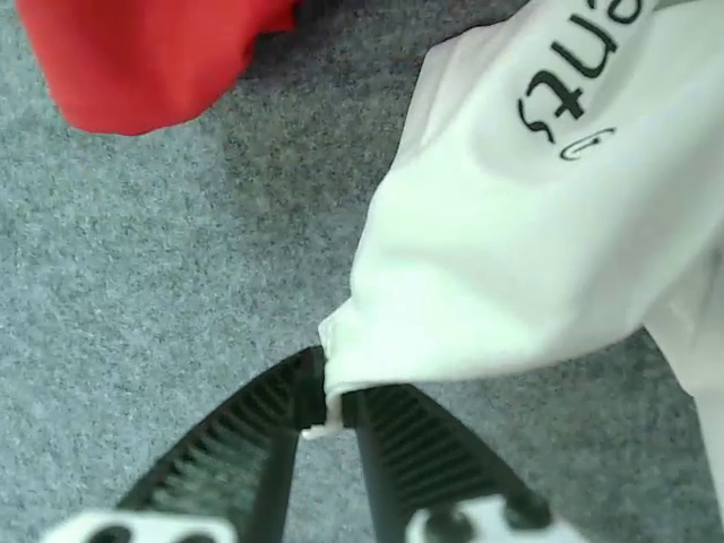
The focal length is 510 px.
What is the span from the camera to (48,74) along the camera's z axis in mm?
139

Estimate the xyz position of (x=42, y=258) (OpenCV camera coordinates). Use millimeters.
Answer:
(-151, -7, 244)

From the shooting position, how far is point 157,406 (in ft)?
0.785

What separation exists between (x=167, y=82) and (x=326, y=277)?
92 millimetres

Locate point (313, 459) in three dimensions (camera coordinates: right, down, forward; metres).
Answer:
(-0.020, 0.080, 0.219)

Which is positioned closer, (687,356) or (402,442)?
(402,442)

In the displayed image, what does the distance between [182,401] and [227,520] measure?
17.1 centimetres

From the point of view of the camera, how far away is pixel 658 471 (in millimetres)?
180

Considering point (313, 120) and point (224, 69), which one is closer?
point (224, 69)

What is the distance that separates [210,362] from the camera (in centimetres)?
22.7

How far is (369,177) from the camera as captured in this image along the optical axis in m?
0.193

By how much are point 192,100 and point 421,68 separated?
80 millimetres

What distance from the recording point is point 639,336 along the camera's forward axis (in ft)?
0.575

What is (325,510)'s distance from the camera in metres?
0.222

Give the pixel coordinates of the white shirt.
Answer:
(532, 250)

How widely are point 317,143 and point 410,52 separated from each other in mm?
47

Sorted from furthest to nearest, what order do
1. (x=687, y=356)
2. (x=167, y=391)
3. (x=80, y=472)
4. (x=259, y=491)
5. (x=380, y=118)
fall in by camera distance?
(x=80, y=472)
(x=167, y=391)
(x=380, y=118)
(x=687, y=356)
(x=259, y=491)

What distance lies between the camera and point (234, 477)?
0.283ft
